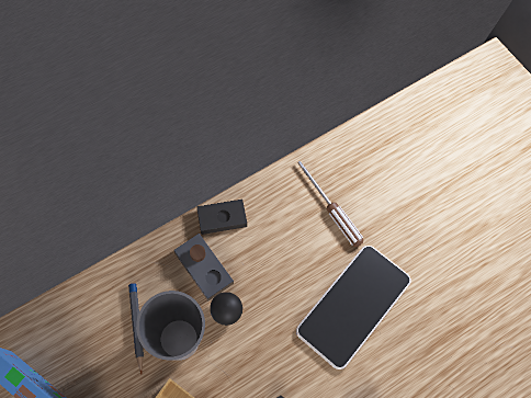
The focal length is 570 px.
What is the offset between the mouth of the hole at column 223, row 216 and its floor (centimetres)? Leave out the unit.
0.4
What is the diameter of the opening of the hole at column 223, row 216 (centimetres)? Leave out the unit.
1.7
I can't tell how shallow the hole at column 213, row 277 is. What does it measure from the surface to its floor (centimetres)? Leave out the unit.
0.4
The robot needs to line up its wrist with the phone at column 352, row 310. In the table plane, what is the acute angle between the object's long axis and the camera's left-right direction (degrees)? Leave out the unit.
50
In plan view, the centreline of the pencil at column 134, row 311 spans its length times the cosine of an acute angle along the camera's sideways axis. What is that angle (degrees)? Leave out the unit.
80
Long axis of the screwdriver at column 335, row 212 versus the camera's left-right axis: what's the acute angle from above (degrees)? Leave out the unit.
57
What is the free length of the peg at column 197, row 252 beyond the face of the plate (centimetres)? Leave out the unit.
1.1
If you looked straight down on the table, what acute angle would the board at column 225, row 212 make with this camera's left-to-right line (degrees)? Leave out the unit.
11
